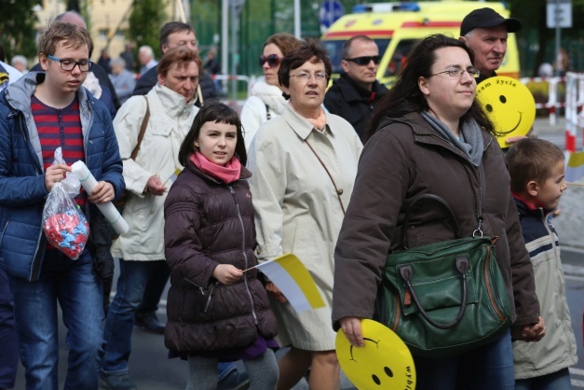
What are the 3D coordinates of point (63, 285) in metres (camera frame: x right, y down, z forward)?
(-1.04, 0.41, 9.49)

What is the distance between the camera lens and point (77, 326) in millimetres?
9364

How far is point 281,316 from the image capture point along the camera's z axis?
10.2 m

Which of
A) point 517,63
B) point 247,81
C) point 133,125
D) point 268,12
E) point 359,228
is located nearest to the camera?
point 359,228

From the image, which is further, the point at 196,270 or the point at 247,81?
the point at 247,81

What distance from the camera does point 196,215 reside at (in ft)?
29.6

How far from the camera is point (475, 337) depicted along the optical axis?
6.95m

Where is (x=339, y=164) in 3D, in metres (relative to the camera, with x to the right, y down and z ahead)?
(0.23, -0.15, 10.31)

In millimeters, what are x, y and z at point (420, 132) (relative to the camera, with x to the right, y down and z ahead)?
(446, -218, 7239)

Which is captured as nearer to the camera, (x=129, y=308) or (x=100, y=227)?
(x=100, y=227)

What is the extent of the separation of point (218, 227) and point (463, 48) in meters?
1.91

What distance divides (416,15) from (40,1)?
21.3ft

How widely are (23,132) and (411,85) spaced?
2.21 metres

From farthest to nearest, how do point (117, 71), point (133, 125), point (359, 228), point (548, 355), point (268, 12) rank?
1. point (268, 12)
2. point (117, 71)
3. point (133, 125)
4. point (548, 355)
5. point (359, 228)

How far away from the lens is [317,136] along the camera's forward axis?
33.8ft

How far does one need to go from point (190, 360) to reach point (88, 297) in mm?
544

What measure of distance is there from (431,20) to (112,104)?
23699 mm

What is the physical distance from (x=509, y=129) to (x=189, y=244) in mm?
2168

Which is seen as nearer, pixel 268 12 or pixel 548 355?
pixel 548 355

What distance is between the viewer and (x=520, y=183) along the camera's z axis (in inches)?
349

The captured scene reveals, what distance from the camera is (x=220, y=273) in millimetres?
8835

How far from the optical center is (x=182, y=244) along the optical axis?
892cm

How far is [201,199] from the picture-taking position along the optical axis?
911cm
